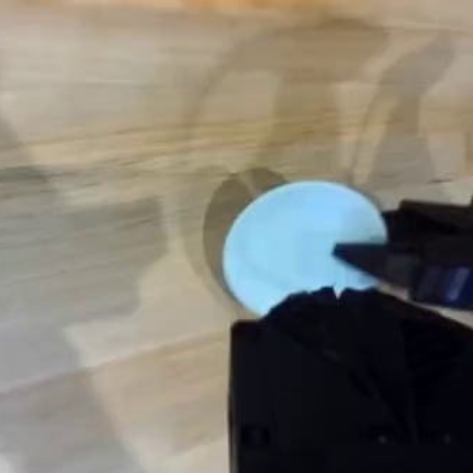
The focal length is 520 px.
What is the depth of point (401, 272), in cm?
33.7
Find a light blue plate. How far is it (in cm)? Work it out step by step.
Location: (312, 214)
Edge pixels: (222, 262), (382, 222)
Size in pixels = sqrt((382 - 222)**2 + (262 - 222)**2) = 165 px
Actual size ~ 11.5 cm
Depth = focal length * actual size / size in pixels = 520 * 11.5 / 165 = 36.2 cm
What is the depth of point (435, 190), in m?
0.508
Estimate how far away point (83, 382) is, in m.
0.355
